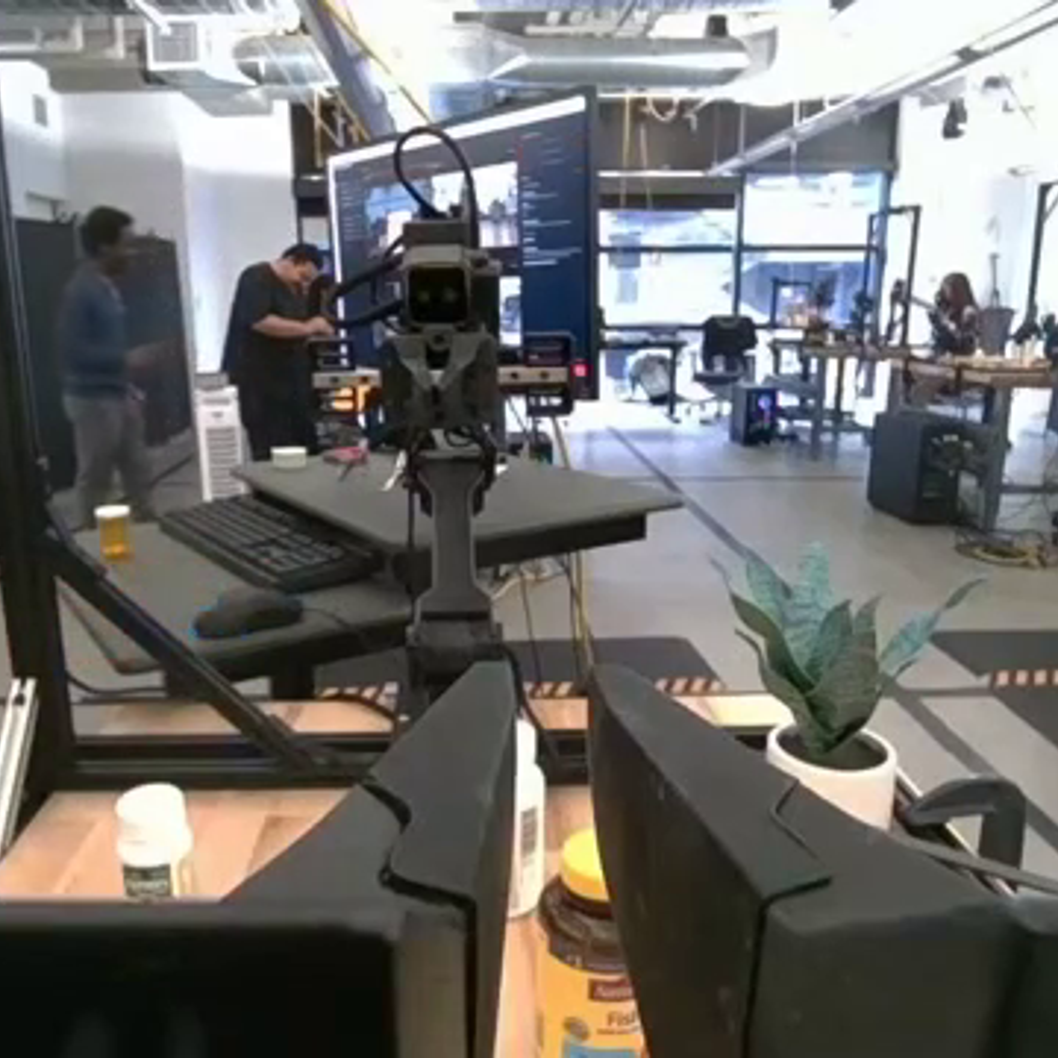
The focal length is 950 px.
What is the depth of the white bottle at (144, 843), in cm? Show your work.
Real size ≈ 4.7 cm
Endpoints: (118, 845), (191, 840)
Apparent size = √((191 - 118)² + (845 - 840)²) = 73 px
Distance from the camera = focal length × real size / apparent size = 950 × 4.7 / 73 = 61.2 cm
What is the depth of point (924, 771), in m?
2.506
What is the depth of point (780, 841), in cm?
6.5
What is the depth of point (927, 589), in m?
3.862
